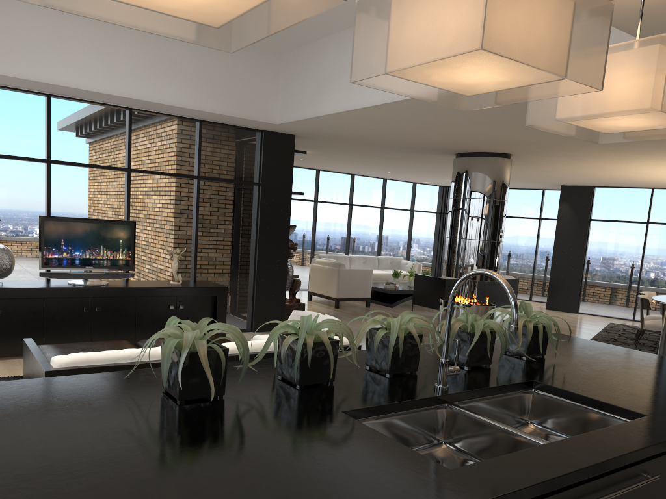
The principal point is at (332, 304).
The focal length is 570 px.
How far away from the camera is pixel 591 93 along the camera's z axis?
2.13 m

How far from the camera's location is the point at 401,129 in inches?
268

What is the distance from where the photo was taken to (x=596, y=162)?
27.8ft

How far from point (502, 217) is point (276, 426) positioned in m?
7.49

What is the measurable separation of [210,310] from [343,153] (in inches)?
161

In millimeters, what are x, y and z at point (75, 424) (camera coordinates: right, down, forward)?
(-623, 291, 1388)

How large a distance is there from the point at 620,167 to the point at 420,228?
6530 mm

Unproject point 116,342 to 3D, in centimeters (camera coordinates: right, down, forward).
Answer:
(-180, 32, 477)

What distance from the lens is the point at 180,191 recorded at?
7.18 metres

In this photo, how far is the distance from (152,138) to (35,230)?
1720mm

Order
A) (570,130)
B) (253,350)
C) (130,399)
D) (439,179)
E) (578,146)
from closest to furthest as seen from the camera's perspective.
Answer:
(130,399) < (570,130) < (253,350) < (578,146) < (439,179)

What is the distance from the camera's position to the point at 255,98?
270 inches

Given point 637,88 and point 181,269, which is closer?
point 637,88

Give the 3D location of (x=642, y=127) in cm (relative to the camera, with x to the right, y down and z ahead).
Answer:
(128, -73, 237)

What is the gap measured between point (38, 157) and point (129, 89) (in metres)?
1.26

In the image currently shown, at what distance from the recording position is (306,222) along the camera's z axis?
42.5ft

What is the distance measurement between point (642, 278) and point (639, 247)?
0.63 m

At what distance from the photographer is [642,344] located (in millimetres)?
9189

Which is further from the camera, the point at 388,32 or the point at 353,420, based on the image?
the point at 388,32

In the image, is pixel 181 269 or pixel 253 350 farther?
pixel 181 269

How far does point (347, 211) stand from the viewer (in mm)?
13561

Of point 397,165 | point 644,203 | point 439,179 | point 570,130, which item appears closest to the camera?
point 570,130

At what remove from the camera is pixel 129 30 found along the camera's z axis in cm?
595
